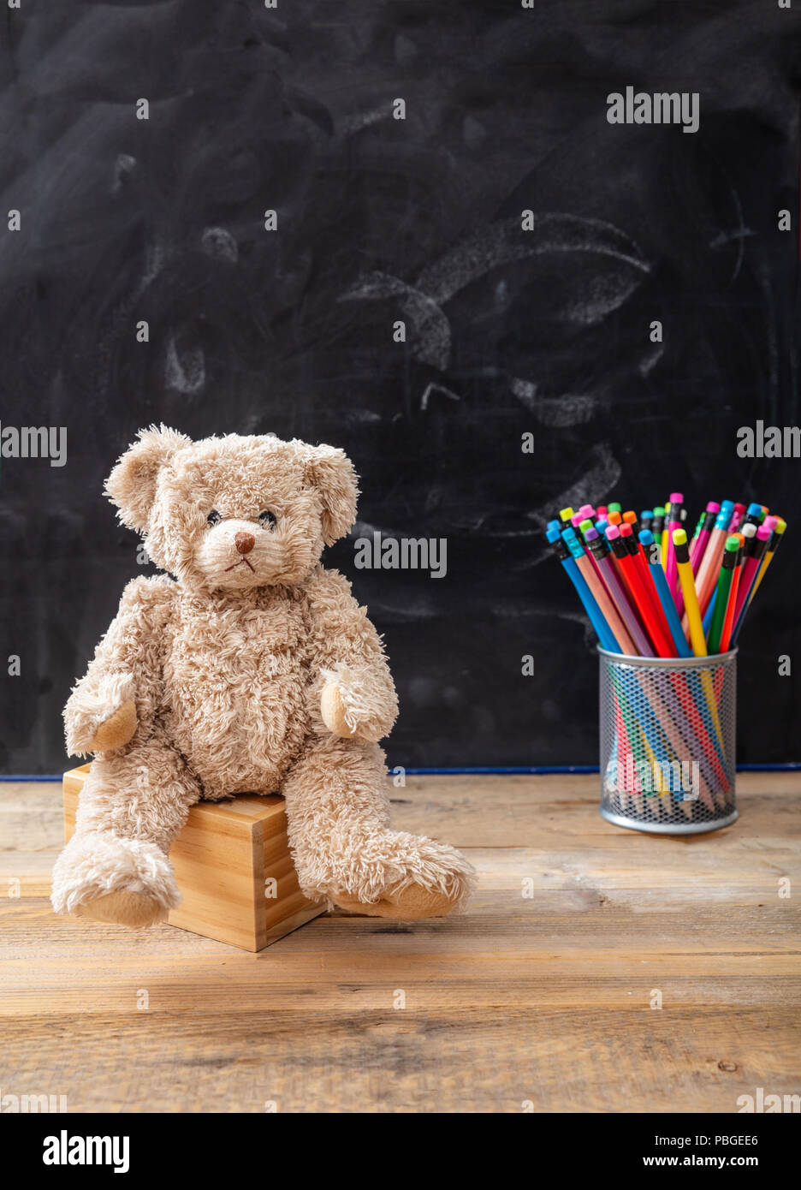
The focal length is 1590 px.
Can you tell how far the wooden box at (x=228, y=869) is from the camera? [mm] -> 820mm
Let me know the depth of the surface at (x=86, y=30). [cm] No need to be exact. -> 101cm
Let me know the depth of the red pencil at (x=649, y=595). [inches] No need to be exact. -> 37in
